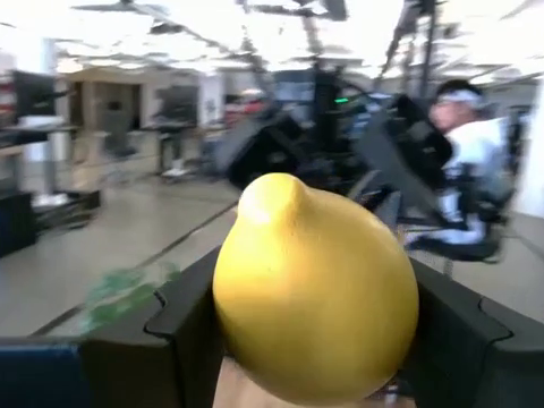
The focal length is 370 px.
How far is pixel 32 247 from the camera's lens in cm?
329.5

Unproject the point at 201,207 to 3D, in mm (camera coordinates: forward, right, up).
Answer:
(4725, -911, -52)

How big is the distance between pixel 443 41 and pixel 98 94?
4808 mm

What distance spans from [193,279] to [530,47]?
555.8 cm

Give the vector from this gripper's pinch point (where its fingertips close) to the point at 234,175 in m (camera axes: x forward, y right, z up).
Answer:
(0.128, -0.035, 0.039)

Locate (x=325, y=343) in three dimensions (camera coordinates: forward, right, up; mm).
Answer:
(59, 9, -23)

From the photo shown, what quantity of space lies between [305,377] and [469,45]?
555.6cm

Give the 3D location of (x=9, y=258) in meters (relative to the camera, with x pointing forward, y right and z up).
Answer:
(3.066, -2.216, -0.465)

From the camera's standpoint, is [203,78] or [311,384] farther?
[203,78]

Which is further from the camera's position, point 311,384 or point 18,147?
point 18,147

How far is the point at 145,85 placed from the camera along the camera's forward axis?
5.628 meters

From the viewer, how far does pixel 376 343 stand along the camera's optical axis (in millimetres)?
62

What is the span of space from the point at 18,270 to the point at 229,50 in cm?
392.6

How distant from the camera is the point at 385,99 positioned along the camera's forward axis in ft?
0.743

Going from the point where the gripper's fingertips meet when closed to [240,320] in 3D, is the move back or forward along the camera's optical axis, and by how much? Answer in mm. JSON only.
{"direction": "back", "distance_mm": 43}

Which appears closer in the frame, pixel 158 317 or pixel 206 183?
pixel 158 317

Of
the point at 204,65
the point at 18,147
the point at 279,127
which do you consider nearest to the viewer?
the point at 279,127

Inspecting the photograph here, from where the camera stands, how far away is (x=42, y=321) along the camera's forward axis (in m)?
2.240

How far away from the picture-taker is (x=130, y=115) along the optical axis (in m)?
5.682

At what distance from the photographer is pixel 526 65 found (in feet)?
14.383

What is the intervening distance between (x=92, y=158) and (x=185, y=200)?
1576 mm

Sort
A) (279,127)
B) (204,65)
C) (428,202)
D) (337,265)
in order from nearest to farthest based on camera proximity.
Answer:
1. (337,265)
2. (428,202)
3. (279,127)
4. (204,65)

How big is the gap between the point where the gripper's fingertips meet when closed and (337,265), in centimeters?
5.0

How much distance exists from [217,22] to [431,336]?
18.694ft

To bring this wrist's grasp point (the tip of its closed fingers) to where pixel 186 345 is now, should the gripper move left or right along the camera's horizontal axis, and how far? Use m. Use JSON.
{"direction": "left", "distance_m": 0.026}

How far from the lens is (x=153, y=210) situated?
4.529 metres

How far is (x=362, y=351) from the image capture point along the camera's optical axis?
0.061 meters
